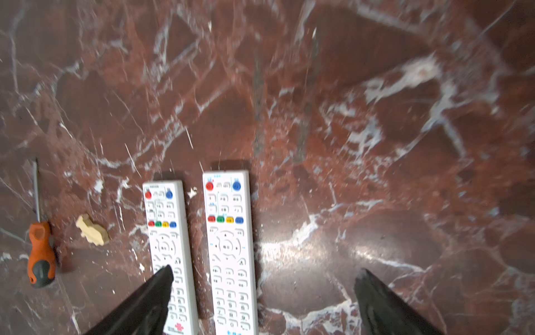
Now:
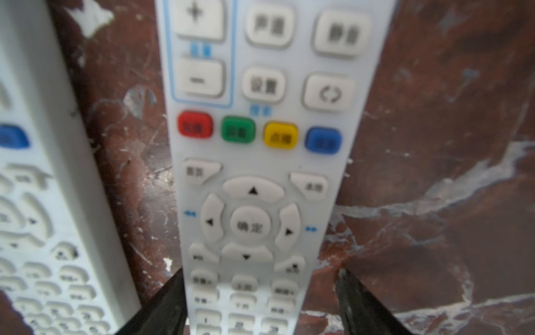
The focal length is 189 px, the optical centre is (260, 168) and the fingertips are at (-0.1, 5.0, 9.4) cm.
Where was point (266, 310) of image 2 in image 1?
[237, 284]
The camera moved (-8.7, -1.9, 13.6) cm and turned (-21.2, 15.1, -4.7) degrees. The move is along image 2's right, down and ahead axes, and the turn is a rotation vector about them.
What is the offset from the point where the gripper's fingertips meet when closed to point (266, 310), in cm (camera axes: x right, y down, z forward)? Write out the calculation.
Match in image 1: (237, 284)
Lens distortion: small
Without the rotation = (237, 284) rotated by (21.2, -15.1, 4.7) degrees = (184, 203)
Disparity in y = 203 − 310 = -107 px
Pixels from centre = 203 − 168 = 35 px
Depth = (focal length × move down − pixels from centre × move ahead) ÷ disparity = (189 × (-1.9) − 35 × 13.6) ÷ (-107) = (-359.1 − 476) ÷ (-107) = -835.1 ÷ (-107) = 7.8 cm
Right of the camera ≈ 0.2 cm
Down from the camera ≈ 5.4 cm
From the fingertips = (right, down, depth) − fingertips = (0.2, 5.4, 7.8) − (-0.1, 5.0, 9.4) = (0.3, 0.4, -1.6) cm
Would closing now pinch that exact spot? yes
